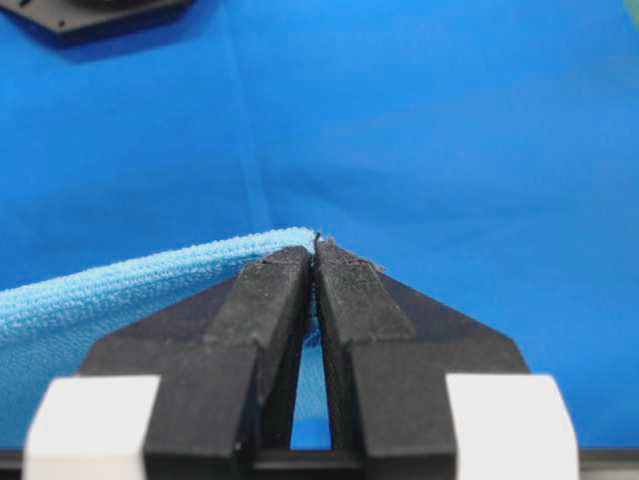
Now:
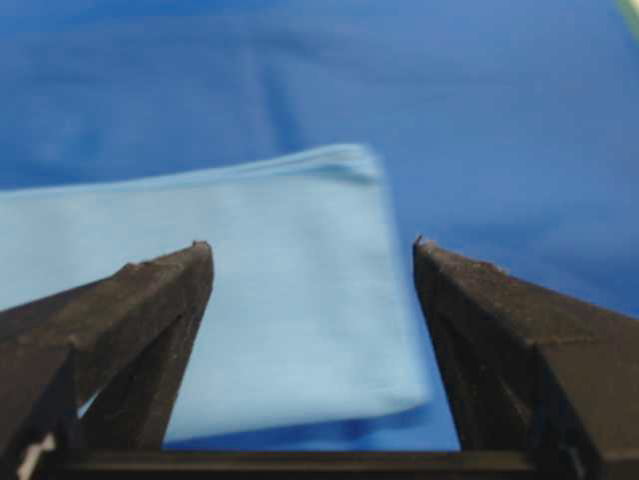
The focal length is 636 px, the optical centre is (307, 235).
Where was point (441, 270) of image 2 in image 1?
on the gripper
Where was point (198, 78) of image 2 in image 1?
[130, 222]
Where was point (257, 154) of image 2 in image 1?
hidden
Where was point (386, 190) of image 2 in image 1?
hidden
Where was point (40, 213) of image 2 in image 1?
out of view
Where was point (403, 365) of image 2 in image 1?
out of view
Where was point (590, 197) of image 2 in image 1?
[602, 319]
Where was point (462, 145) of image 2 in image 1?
[443, 269]
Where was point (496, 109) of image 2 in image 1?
[478, 217]
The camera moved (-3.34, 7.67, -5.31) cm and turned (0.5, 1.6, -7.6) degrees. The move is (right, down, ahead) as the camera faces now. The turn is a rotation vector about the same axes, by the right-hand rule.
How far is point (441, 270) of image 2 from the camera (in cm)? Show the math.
In image 1: it moves with the camera, so can't triangulate
Depth by eye: about 12.7 cm
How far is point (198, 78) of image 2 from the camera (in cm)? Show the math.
In image 1: (130, 222)
Lens distortion: small
With the camera's turn undone = (130, 222) rotated by (-0.5, -1.6, 7.6) degrees = (114, 203)
Disparity in y = 203 - 78 = 125 px
Pixels from centre = 203 - 235 = -32 px
Depth = (focal length * move down - pixels from centre * move ahead) / disparity = (636 * 7.67 - (-32) * (-5.31)) / 125 = (4878.12 - 169.92) / 125 = 4708.2 / 125 = 37.7 cm
